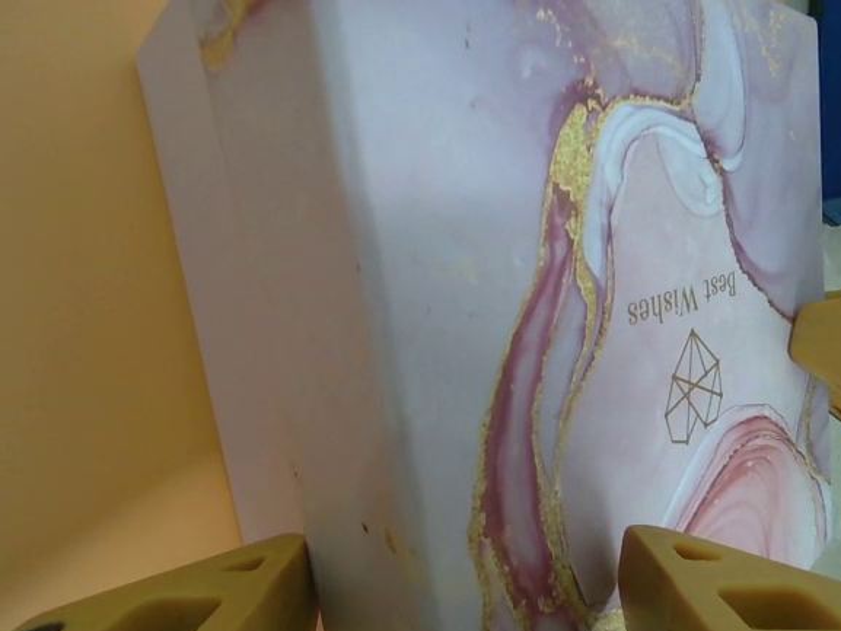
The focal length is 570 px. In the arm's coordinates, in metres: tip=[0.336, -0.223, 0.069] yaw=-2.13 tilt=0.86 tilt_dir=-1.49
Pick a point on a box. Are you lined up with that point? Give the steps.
Box: at (439, 263)
Spot straight below the gripper: (465, 553)
Gap right in the picture ≈ -0.022 m
Gap up in the picture ≈ 0.043 m
Picture right, in the arm's axes = (cos(yaw), sin(yaw)) = (cos(-2.13), sin(-2.13)) = (-0.531, -0.848)
Picture up, in the arm's axes = (-sin(yaw), cos(yaw)) = (0.848, -0.531)
Move = gap right × picture right + gap up × picture up = -0.022 × (-0.531, -0.848) + 0.043 × (0.848, -0.531) = (0.048, -0.004) m
Target = tip + move = (0.336, -0.223) + (0.048, -0.004) = (0.384, -0.227) m
Distance to move = √(0.048² + (-0.004)²) = 0.048 m
Lined up (within 0.02 m)? 0.048 ≥ 0.02, so no
